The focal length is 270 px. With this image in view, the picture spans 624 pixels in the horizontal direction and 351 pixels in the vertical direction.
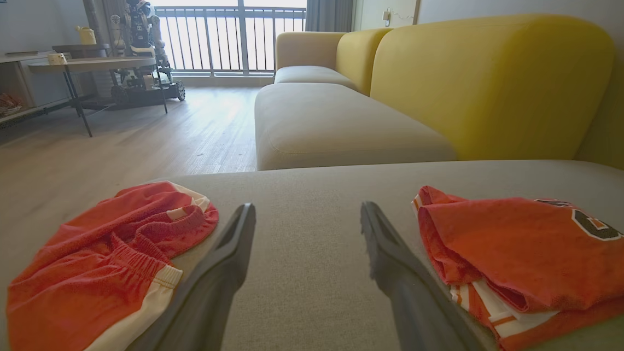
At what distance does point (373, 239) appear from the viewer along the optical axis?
0.290 ft

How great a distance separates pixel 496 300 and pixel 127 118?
261.9 cm

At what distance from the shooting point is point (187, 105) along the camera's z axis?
2.613m

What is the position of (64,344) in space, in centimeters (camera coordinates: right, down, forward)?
(-17.0, 11.6, 16.5)

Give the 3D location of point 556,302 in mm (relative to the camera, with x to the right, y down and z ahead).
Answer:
(202, 104, 210)

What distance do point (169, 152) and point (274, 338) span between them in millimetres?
1581

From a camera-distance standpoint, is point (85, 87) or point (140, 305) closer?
point (140, 305)

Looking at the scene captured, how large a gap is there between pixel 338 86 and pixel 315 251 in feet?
4.599

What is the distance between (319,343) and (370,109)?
3.103 feet

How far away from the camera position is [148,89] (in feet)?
8.359

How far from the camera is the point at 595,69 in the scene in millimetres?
647

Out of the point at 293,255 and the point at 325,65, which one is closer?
the point at 293,255

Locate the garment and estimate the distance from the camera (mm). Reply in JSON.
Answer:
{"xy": [525, 253], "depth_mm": 252}

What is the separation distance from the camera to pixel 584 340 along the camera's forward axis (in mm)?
210

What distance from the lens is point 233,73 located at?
12.523 feet

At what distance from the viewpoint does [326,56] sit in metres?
2.746

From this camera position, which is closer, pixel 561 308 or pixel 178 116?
pixel 561 308

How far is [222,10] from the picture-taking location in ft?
11.487
